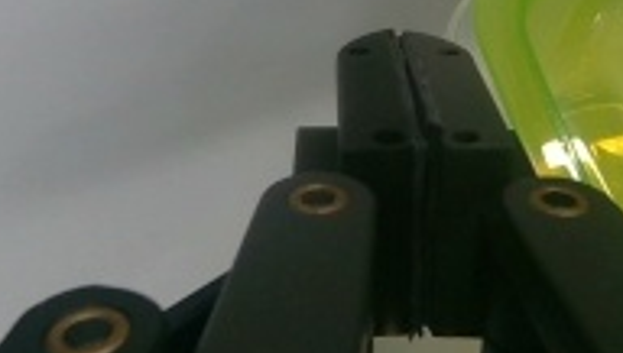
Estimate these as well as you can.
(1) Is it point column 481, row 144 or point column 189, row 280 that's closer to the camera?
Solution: Of point column 481, row 144 and point column 189, row 280, the shallower in depth is point column 481, row 144.
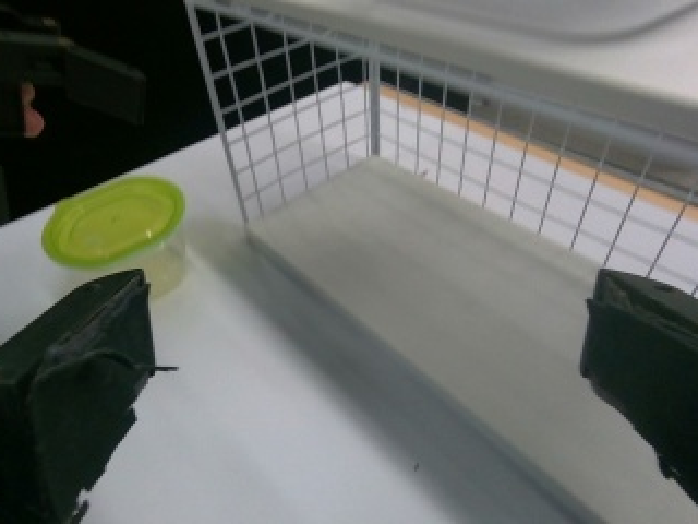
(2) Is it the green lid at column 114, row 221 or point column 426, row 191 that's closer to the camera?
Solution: Of the green lid at column 114, row 221 and point column 426, row 191, the shallower in depth is the green lid at column 114, row 221.
